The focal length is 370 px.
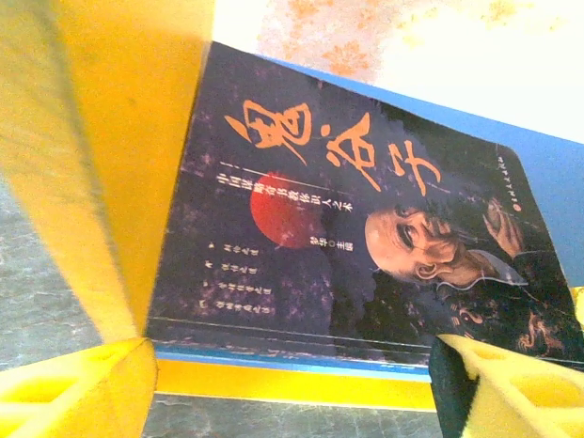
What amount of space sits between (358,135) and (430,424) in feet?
0.81

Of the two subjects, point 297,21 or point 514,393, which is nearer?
point 514,393

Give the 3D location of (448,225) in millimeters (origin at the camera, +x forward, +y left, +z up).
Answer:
(199, -83, -3)

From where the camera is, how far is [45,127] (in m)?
0.04

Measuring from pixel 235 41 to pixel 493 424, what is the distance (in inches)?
18.70

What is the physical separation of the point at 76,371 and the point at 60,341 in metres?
0.23

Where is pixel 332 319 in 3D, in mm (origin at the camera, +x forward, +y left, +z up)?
(156, -17, -42)

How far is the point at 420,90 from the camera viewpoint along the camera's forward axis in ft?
1.67

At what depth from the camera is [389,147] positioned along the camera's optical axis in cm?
21.3

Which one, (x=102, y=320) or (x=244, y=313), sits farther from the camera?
(x=244, y=313)

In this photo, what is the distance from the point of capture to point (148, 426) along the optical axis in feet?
0.81

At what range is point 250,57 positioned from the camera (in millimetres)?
194

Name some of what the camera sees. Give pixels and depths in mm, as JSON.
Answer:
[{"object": "orange title", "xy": [355, 154], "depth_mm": 201}]

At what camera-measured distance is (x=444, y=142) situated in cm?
23.1

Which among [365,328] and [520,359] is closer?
[520,359]

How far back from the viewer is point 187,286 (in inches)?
5.63

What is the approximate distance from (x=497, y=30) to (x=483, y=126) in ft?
0.76

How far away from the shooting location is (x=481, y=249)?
0.646 ft
